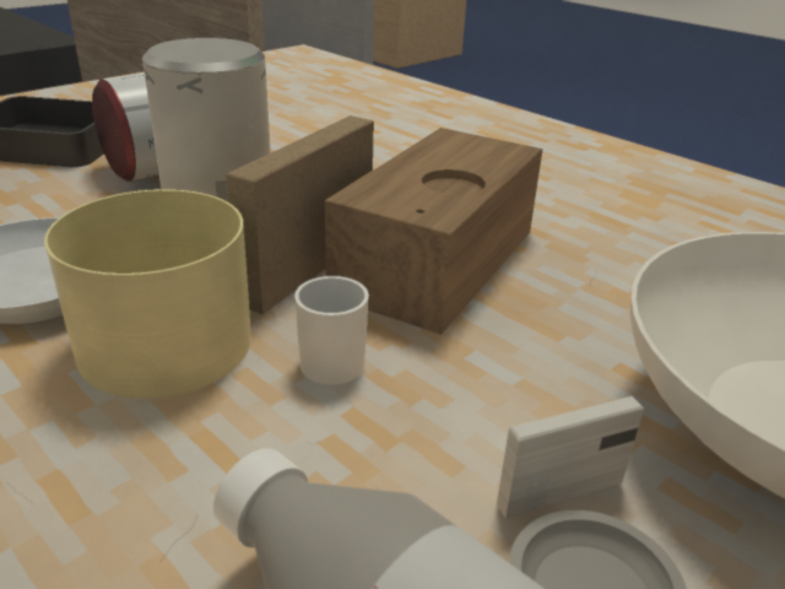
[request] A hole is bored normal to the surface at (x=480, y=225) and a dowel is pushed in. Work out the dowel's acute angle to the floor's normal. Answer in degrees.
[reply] 90 deg
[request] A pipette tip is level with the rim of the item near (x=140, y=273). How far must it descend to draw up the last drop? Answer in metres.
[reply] 0.06 metres
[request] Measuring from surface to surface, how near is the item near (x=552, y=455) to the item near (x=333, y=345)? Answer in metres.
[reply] 0.10 metres
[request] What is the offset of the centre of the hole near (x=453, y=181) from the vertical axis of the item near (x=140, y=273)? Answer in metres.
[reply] 0.17 metres
